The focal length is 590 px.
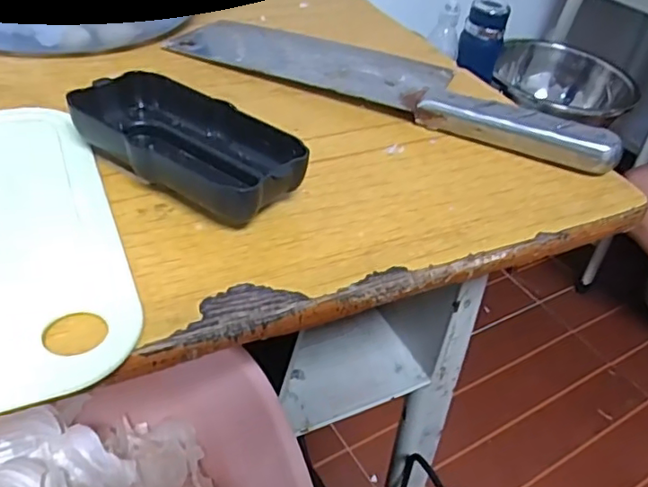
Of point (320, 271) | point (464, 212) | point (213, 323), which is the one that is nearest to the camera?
point (213, 323)

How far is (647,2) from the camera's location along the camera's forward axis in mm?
1181

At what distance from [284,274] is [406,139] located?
5.20 inches

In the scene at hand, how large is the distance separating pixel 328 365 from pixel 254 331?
19.0 cm

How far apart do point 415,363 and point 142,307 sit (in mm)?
235

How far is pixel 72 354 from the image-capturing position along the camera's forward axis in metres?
0.188

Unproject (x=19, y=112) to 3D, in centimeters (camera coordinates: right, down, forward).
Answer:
(-15.5, -6.7, 30.0)

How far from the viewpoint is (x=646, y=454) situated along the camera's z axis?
4.001ft

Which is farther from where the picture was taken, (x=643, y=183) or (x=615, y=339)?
(x=615, y=339)

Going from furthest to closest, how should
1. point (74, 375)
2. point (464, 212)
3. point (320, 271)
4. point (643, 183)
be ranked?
point (643, 183) → point (464, 212) → point (320, 271) → point (74, 375)

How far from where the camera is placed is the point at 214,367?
0.923 ft

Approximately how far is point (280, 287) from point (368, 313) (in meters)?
0.212

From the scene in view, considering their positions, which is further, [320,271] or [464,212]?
[464,212]

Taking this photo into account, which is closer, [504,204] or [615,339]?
[504,204]

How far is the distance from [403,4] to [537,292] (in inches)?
32.29

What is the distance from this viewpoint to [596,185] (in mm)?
307

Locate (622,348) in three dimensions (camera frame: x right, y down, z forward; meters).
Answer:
(0.723, 0.253, 1.424)

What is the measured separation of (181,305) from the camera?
8.31 inches

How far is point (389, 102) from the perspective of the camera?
1.100 feet

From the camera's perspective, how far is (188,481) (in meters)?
0.280

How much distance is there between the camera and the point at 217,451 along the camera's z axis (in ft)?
0.949

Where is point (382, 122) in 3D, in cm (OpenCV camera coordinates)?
(3.4, -6.9, 33.8)

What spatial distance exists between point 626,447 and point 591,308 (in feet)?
1.366
